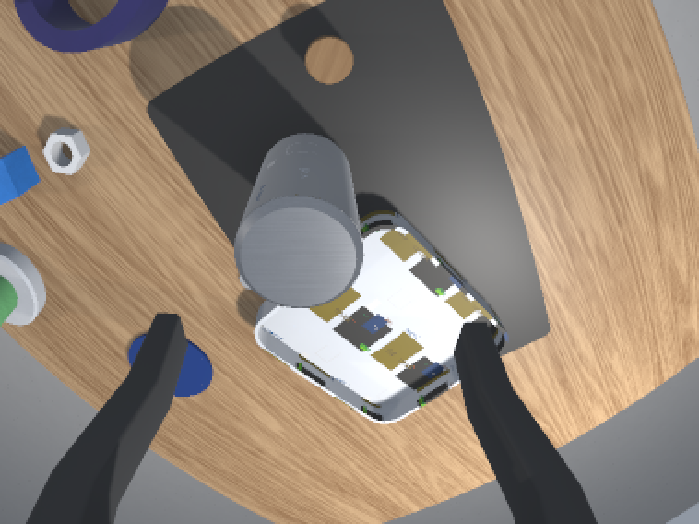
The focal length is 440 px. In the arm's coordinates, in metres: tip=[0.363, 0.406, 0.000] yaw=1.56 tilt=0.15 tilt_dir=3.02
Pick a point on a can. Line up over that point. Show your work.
Can: at (301, 226)
Where the gripper would land: (321, 227)
Error right in the picture ≈ -0.010 m
Error up in the picture ≈ 0.000 m
Picture right, in the arm's axes = (cos(yaw), sin(yaw)) = (cos(1.56), sin(1.56)) = (0.011, 1.000)
Picture up, in the arm's axes = (-sin(yaw), cos(yaw)) = (-1.000, 0.011)
Move = error right · picture right + error up · picture up = -0.010 · (0.011, 1.000) + 0.000 · (-1.000, 0.011) = (0.000, -0.010) m
Target = tip + move = (0.363, 0.406) + (0.000, -0.010) = (0.363, 0.396) m
Length of the move = √(0.000² + (-0.010)²) = 0.010 m
Lined up before the move (within 0.02 m)? 0.010 < 0.02, so yes
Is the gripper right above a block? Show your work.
Block: at (8, 176)
Where the gripper would land: (321, 227)
Error right in the picture ≈ -0.249 m
Error up in the picture ≈ -0.007 m, ignoring height (the point only appears above the landing spot because of the viewpoint)
Picture right, in the arm's axes = (cos(yaw), sin(yaw)) = (cos(1.56), sin(1.56)) = (0.011, 1.000)
Picture up, in the arm's axes = (-sin(yaw), cos(yaw)) = (-1.000, 0.011)
Move = error right · picture right + error up · picture up = -0.249 · (0.011, 1.000) + (-0.007) · (-1.000, 0.011) = (0.004, -0.249) m
Target = tip + move = (0.363, 0.406) + (0.004, -0.249) = (0.367, 0.157) m
Length of the move = √(0.004² + (-0.249)²) = 0.249 m
Lined up (within 0.02 m)? 0.249 ≥ 0.02, so no
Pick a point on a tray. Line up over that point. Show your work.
Tray: at (382, 325)
Where the gripper would land: (321, 227)
Error right in the picture ≈ 0.059 m
Error up in the picture ≈ -0.159 m
Picture right, in the arm's axes = (cos(yaw), sin(yaw)) = (cos(1.56), sin(1.56)) = (0.011, 1.000)
Picture up, in the arm's axes = (-sin(yaw), cos(yaw)) = (-1.000, 0.011)
Move = error right · picture right + error up · picture up = 0.059 · (0.011, 1.000) + (-0.159) · (-1.000, 0.011) = (0.160, 0.057) m
Target = tip + move = (0.363, 0.406) + (0.160, 0.057) = (0.523, 0.463) m
Length of the move = √(0.160² + 0.057²) = 0.170 m
Lined up before the move (within 0.02 m)? 0.170 ≥ 0.02, so no
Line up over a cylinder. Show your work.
Cylinder: at (329, 59)
Where the gripper would land: (321, 227)
Error right in the picture ≈ 0.003 m
Error up in the picture ≈ 0.069 m
Picture right, in the arm's axes = (cos(yaw), sin(yaw)) = (cos(1.56), sin(1.56)) = (0.011, 1.000)
Picture up, in the arm's axes = (-sin(yaw), cos(yaw)) = (-1.000, 0.011)
Move = error right · picture right + error up · picture up = 0.003 · (0.011, 1.000) + 0.069 · (-1.000, 0.011) = (-0.069, 0.004) m
Target = tip + move = (0.363, 0.406) + (-0.069, 0.004) = (0.294, 0.410) m
Length of the move = √((-0.069)² + 0.004²) = 0.069 m
Lined up before the move (within 0.02 m)? 0.069 ≥ 0.02, so no
